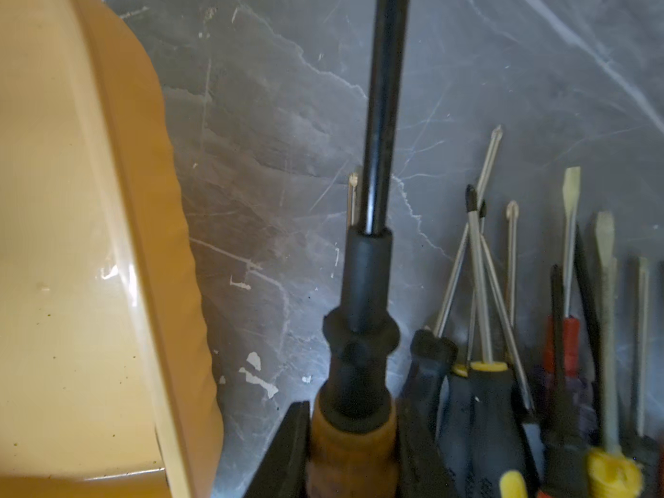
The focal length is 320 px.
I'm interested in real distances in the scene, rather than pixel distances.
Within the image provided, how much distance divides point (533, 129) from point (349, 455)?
0.158 m

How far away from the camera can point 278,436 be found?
0.228ft

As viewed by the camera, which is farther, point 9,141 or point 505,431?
point 9,141

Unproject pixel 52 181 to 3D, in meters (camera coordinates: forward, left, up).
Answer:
(0.155, 0.132, 0.030)

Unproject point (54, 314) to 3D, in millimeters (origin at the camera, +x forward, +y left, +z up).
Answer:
(168, 140, -31)

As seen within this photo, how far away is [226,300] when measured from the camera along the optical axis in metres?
0.183

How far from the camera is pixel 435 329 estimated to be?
6.26 inches

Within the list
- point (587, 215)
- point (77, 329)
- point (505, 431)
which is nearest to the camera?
point (505, 431)

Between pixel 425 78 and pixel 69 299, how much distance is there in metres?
0.210

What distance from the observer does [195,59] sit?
0.620 ft

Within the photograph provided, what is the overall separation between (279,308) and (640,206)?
0.590 feet

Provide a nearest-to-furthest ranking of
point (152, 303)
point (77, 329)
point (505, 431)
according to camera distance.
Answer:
point (152, 303), point (505, 431), point (77, 329)

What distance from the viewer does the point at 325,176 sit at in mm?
172

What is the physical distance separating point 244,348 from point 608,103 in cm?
21.5

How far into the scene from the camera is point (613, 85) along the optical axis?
0.146 meters

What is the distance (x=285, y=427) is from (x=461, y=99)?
157 millimetres

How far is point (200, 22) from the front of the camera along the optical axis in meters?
0.189

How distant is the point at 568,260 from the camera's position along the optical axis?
14.1 cm

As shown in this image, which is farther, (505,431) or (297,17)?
(297,17)

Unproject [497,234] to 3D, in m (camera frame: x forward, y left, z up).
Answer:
(0.156, -0.081, 0.007)

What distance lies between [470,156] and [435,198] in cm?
2.6

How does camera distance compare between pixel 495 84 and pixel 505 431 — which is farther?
pixel 495 84

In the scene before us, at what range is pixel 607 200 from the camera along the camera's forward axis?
14.7cm
